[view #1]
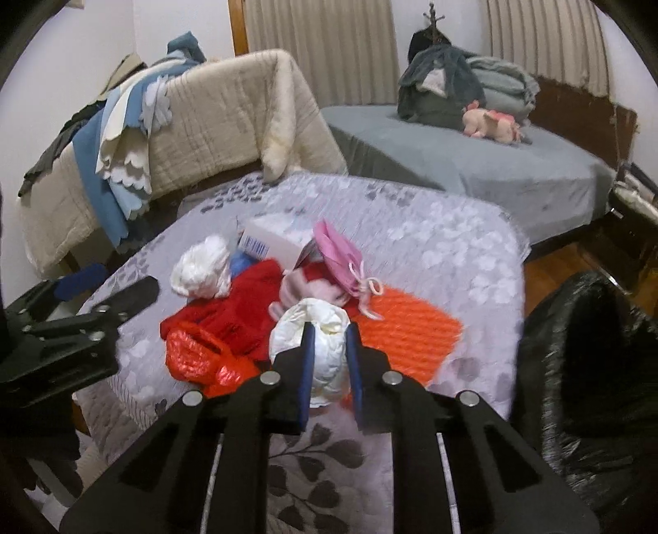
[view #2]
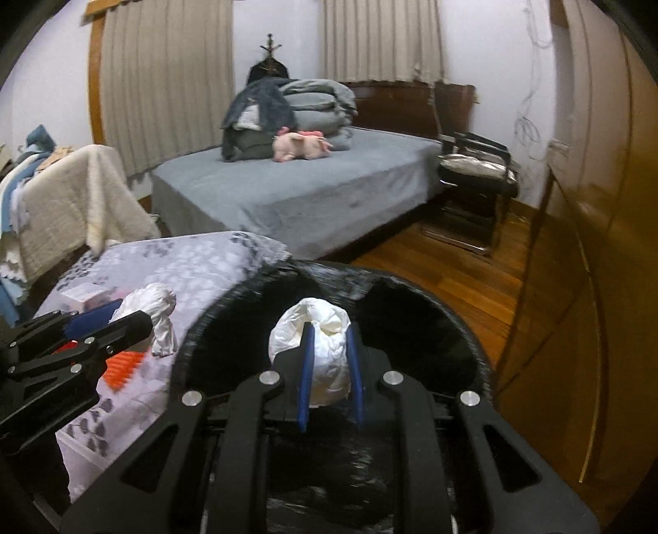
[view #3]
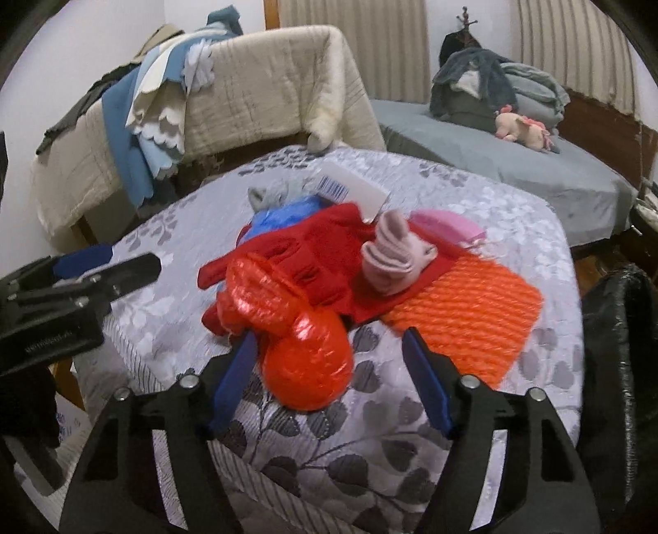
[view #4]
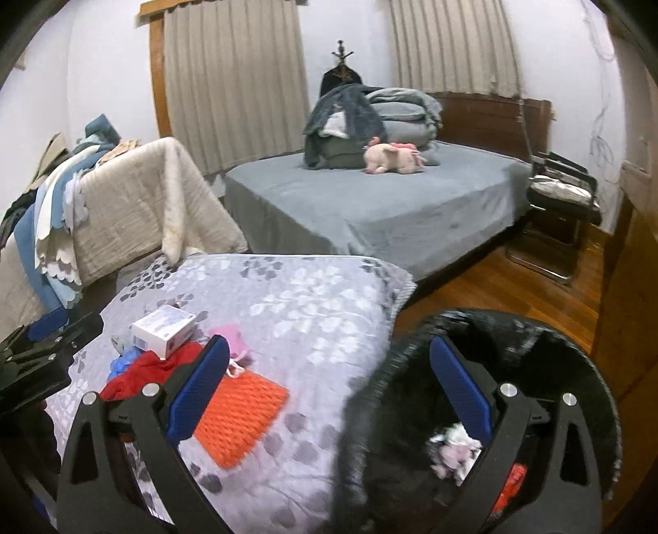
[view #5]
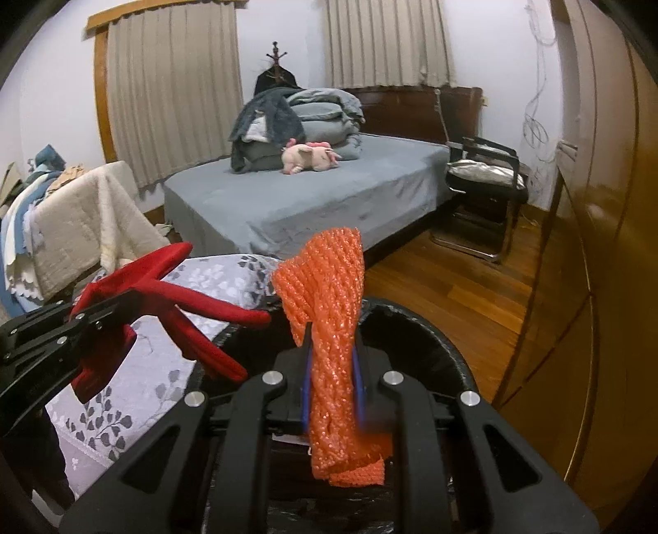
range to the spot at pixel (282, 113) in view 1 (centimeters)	43.3
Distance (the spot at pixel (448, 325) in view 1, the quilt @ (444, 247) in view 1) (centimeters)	13.5
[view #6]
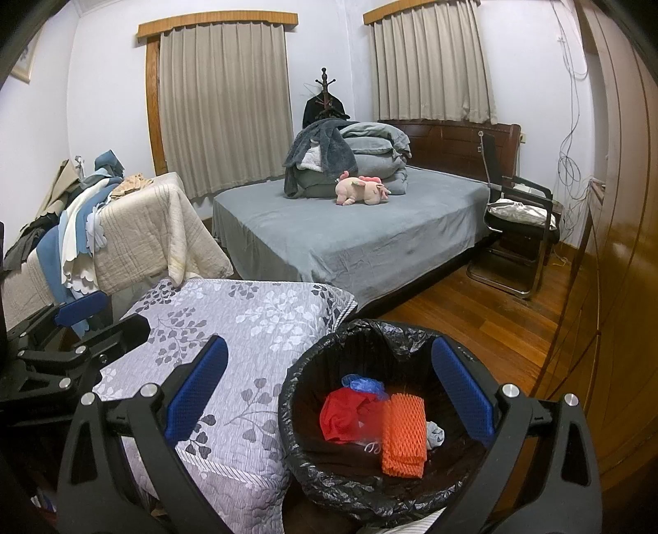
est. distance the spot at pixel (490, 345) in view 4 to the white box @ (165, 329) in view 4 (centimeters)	39.0
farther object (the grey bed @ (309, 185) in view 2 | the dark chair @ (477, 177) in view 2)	dark chair
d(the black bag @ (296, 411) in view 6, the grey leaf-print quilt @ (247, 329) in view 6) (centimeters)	24.4
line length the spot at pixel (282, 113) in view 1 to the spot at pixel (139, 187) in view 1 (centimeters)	34.1
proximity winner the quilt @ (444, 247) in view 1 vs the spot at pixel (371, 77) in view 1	quilt @ (444, 247) in view 1
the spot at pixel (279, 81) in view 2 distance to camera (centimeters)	124.8
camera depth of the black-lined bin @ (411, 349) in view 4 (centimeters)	23.7
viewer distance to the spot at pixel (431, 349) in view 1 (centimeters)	17.0
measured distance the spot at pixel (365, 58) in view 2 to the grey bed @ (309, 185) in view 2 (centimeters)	215.8
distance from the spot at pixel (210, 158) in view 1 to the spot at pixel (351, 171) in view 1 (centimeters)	81.1
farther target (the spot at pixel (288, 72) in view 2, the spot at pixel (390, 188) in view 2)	spot at pixel (288, 72) in view 2
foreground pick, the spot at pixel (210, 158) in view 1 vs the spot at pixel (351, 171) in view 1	spot at pixel (210, 158) in view 1
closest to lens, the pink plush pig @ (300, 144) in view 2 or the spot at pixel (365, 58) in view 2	pink plush pig @ (300, 144) in view 2
